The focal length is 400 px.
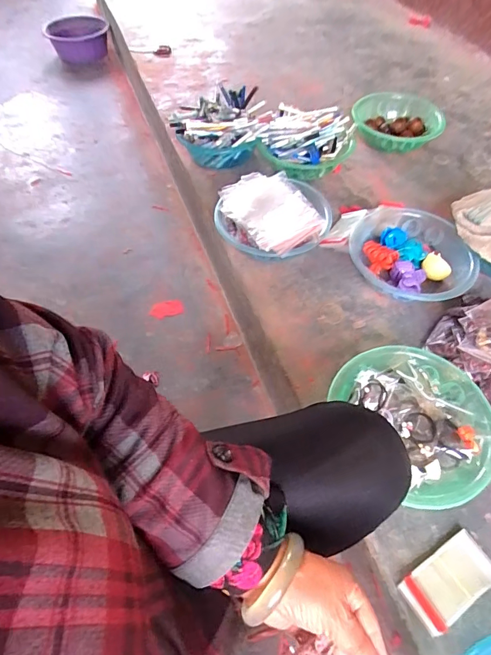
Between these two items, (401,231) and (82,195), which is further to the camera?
(82,195)

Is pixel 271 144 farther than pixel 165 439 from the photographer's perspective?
Yes

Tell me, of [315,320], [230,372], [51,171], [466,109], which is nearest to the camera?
[315,320]

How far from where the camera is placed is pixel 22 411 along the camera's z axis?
0.199m

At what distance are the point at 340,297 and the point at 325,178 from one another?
37.1 cm

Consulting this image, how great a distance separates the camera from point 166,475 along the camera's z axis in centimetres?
30.4

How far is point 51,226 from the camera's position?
1.215m

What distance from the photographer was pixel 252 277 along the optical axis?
0.831 metres

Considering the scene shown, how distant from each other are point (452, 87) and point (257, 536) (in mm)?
1462

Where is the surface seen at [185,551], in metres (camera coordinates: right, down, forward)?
(-0.046, 0.169, 0.304)

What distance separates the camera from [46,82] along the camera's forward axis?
5.997 feet

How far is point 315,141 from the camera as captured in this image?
35.52 inches

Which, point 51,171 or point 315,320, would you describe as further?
point 51,171

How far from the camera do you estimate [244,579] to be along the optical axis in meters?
0.308

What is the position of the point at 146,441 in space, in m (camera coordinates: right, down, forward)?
(-0.077, 0.089, 0.312)

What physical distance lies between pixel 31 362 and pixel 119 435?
0.105 m

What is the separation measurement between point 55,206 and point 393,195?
100.1cm

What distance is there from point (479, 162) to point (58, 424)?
1197 millimetres

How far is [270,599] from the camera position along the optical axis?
0.304 metres

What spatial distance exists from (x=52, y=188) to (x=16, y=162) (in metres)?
0.291

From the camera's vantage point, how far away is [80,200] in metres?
1.274

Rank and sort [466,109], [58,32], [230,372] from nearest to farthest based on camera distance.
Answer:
[230,372] < [466,109] < [58,32]

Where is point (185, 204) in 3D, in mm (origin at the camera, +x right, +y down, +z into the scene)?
(-180, -368, 1203)
